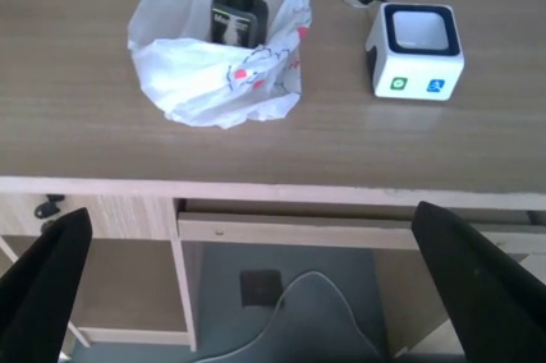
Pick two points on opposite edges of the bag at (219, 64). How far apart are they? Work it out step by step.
Real span ≈ 21.5 cm
Edge pixels: (134, 64), (299, 64)
Span in the image = 299 - 134 = 165 px
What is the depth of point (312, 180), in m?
0.47
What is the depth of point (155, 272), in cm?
110.5
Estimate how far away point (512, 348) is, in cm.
8.9
